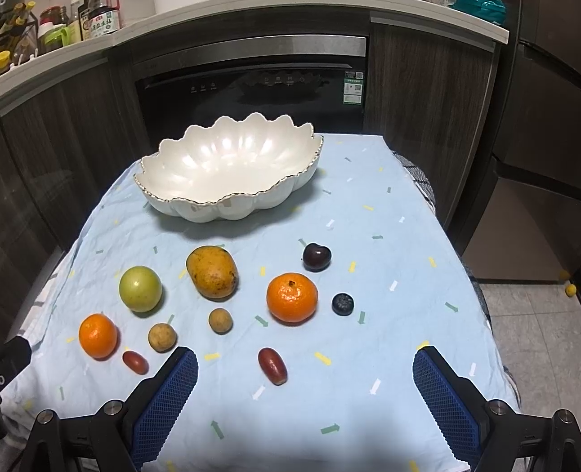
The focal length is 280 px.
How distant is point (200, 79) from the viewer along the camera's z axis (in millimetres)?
583

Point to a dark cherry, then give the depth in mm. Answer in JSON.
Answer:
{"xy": [316, 257], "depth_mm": 284}

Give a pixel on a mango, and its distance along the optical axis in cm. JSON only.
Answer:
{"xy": [212, 272], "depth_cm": 25.9}

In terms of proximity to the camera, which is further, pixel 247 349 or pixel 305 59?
pixel 305 59

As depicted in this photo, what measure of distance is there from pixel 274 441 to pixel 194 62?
72.7 centimetres

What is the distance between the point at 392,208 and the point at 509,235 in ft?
1.94

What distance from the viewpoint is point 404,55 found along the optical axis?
0.50m

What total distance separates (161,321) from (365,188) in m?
0.33

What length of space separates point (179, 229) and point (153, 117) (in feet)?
1.61

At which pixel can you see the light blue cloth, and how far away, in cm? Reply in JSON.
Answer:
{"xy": [391, 319], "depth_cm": 24.1}

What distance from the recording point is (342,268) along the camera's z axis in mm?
293

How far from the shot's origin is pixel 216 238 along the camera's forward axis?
0.34m

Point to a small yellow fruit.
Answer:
[569,289]

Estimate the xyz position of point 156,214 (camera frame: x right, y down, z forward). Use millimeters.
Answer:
(-204, -37, 390)

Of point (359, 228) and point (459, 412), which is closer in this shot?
point (459, 412)

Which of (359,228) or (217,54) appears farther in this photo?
(217,54)

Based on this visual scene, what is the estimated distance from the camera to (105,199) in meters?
0.43

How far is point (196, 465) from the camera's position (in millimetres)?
151

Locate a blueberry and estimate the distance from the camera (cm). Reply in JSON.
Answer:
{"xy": [342, 304], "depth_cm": 24.8}

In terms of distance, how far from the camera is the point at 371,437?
0.16 meters

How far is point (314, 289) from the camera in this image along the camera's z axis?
0.24 m

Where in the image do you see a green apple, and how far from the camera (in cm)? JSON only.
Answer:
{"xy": [140, 287], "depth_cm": 24.2}

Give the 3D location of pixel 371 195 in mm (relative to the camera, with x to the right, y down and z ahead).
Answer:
(116, -60, 389)
